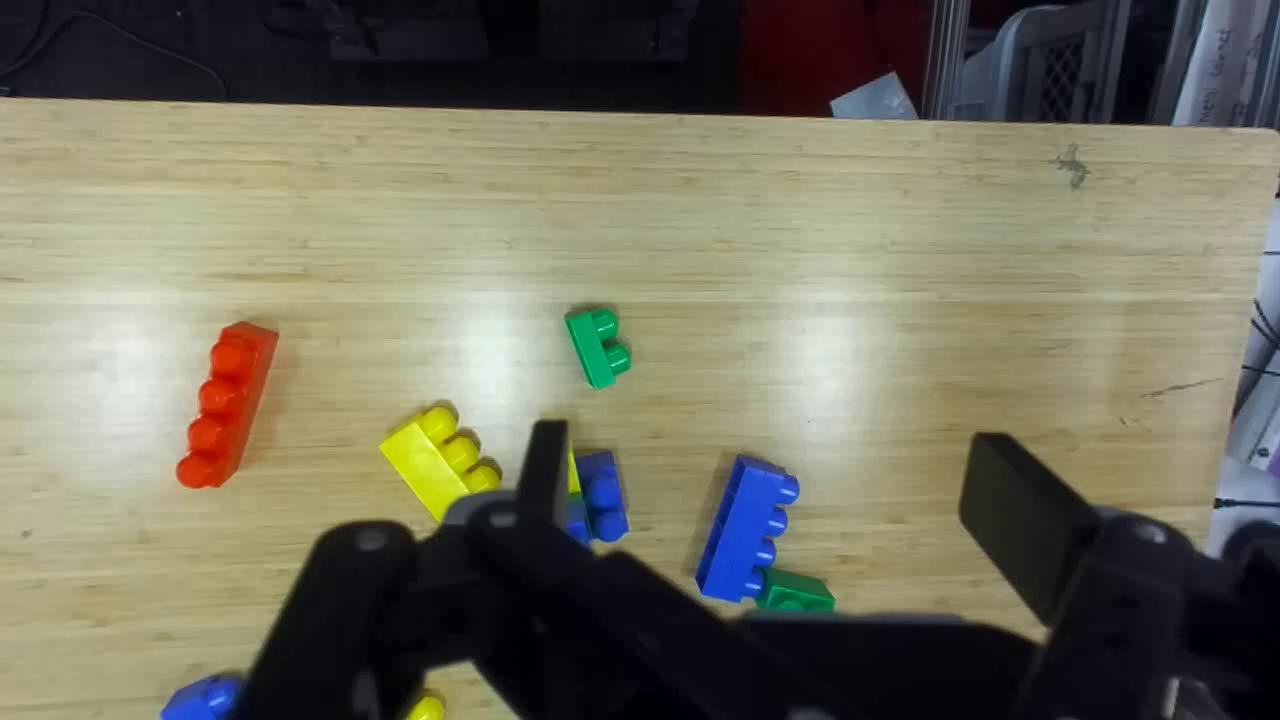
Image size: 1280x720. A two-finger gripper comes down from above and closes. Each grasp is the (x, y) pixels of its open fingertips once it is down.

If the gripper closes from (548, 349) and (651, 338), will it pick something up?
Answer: Yes

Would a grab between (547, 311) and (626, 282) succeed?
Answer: No

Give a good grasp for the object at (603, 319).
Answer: [[567, 354], [632, 330]]

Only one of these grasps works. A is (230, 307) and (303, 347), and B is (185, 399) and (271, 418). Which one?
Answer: B

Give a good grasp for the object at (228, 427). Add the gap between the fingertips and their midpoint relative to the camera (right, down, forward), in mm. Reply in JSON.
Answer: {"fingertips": [[191, 397], [267, 417]], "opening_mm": 58, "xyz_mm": [-326, 34, 583]}

